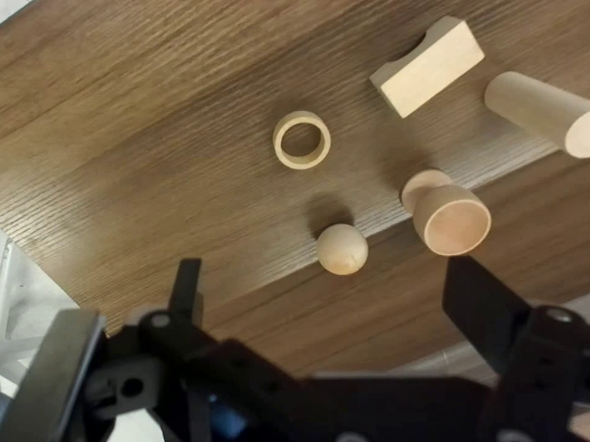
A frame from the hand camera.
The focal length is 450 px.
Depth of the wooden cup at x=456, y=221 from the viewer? approx. 327 millimeters
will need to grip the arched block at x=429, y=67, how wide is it approx. 33 millimeters
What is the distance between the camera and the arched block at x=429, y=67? approx. 289 millimeters
